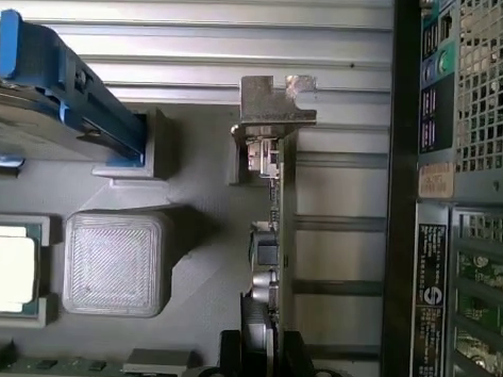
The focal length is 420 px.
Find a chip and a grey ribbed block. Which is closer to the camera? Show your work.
Chip: pixel (0, 267), depth ≈ 23.9 cm
Grey ribbed block: pixel (117, 261), depth ≈ 11.3 cm
Depths: 11.3 < 23.9
Answer: grey ribbed block
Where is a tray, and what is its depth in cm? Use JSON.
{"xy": [208, 285], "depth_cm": 25.2}
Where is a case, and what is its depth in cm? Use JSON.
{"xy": [495, 50], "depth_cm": 17.0}
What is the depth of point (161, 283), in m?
0.113
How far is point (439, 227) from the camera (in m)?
0.236
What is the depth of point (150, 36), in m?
0.266
